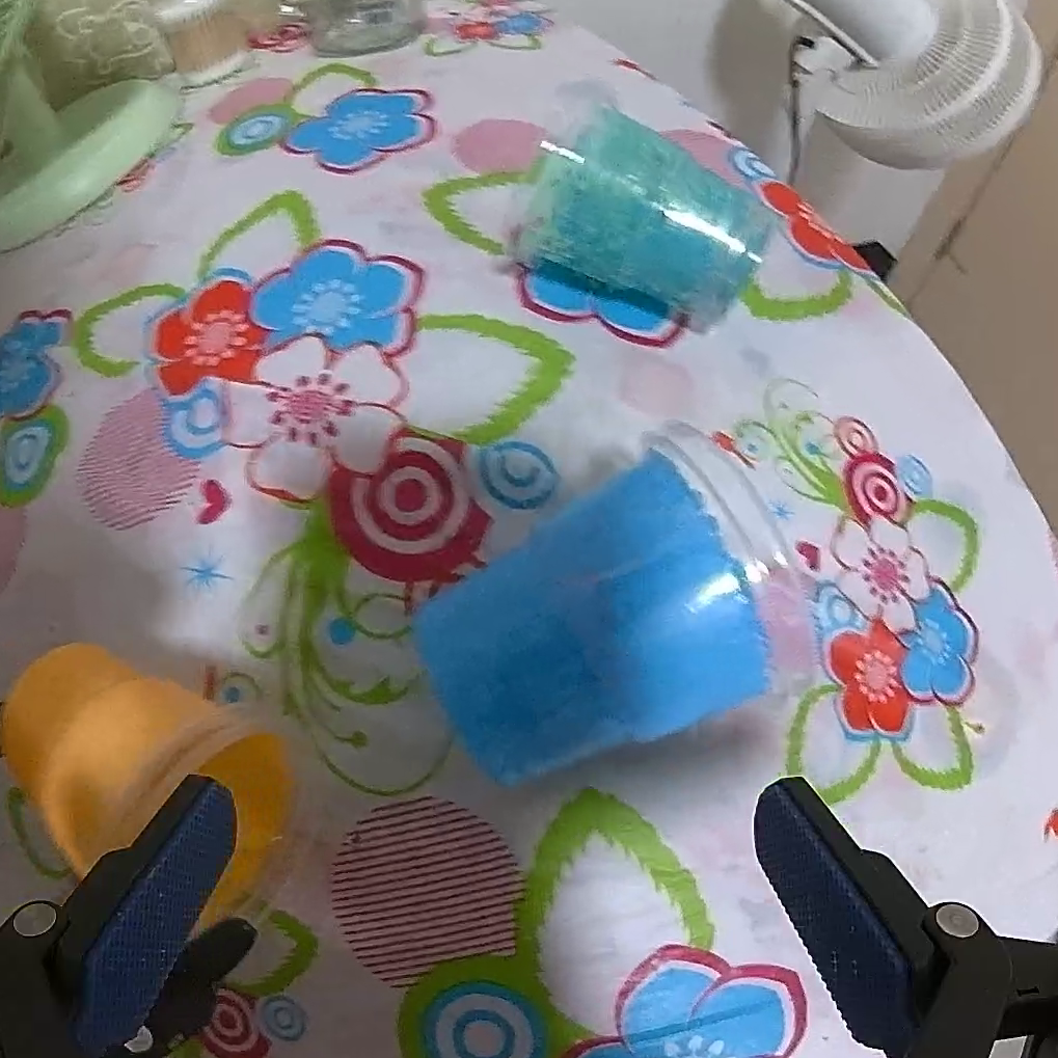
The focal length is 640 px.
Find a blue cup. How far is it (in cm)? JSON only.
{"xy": [656, 606], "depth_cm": 12.8}
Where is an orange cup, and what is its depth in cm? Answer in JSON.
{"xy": [97, 737], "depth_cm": 12.8}
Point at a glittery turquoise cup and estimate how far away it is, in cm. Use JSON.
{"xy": [616, 208], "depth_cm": 17.8}
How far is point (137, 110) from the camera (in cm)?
28.0
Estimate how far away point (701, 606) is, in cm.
12.6
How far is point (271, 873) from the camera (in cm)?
17.9
